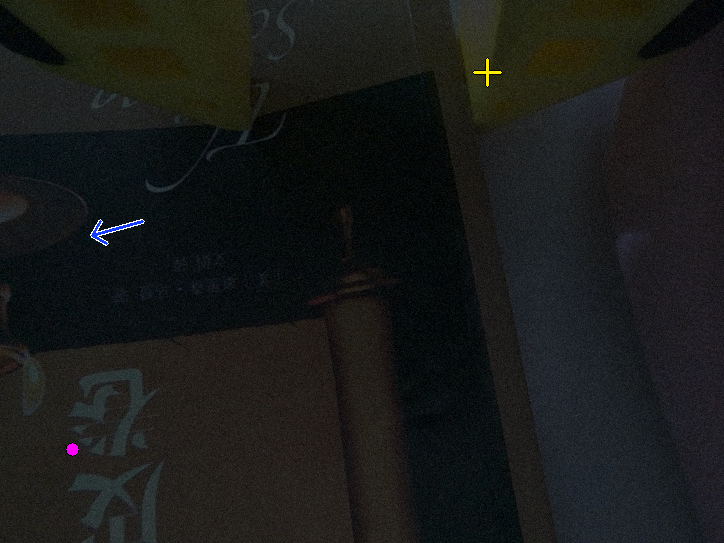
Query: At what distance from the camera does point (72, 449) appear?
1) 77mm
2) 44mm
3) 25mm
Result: 1
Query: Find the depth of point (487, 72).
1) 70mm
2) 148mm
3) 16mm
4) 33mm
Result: 1
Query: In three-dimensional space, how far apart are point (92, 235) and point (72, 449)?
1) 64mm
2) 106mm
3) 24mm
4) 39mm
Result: 4
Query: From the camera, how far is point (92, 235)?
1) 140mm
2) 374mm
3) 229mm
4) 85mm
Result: 4
